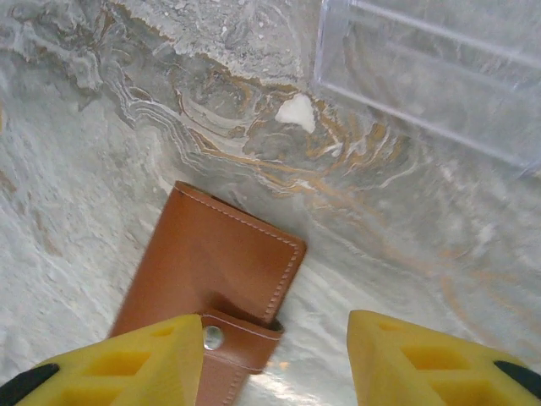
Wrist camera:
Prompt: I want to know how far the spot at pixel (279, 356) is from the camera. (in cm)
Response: It's 16.5 centimetres away.

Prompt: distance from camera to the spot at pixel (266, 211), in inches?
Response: 6.7 inches from the camera.

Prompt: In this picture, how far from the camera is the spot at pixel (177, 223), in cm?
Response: Approximately 15.8 centimetres.

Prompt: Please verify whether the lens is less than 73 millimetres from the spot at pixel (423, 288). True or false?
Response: False.

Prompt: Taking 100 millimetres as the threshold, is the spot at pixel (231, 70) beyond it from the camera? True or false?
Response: True.

